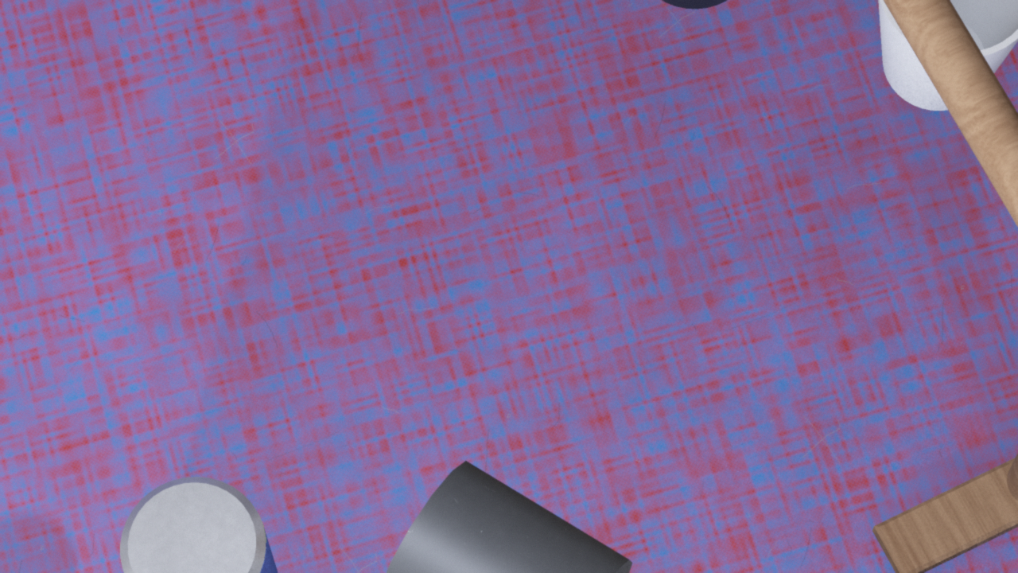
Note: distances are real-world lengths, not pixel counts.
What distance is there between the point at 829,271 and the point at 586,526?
0.183 m

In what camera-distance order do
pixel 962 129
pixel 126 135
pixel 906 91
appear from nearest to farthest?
pixel 962 129 < pixel 906 91 < pixel 126 135

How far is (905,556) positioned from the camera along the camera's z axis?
1475 mm

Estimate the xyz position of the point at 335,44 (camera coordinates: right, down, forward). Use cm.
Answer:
(-9.1, -12.6, 158.8)

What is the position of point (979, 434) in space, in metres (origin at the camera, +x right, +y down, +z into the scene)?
(0.234, 0.074, 1.509)

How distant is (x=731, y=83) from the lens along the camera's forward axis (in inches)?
62.10

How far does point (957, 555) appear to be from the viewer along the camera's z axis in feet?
4.862

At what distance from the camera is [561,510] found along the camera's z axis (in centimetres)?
149.7

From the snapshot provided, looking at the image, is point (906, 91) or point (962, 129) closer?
point (962, 129)

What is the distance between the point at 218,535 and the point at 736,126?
1.229ft

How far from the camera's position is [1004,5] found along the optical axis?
141.6 centimetres

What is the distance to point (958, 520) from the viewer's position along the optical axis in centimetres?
148.1

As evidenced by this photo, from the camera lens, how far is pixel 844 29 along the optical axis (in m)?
1.588

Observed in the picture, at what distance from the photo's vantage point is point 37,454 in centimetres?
151.0

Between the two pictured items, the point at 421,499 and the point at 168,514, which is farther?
the point at 421,499

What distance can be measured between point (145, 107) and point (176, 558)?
12.00 inches

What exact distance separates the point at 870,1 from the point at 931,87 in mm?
190

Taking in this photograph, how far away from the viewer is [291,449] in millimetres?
1510

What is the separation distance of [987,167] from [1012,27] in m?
0.127

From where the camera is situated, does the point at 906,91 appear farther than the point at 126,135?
No

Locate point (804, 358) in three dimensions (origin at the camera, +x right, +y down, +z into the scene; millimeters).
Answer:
(148, 36, 1524)

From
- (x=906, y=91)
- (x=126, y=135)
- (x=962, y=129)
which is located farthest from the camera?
(x=126, y=135)

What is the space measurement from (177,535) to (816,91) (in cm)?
42.9
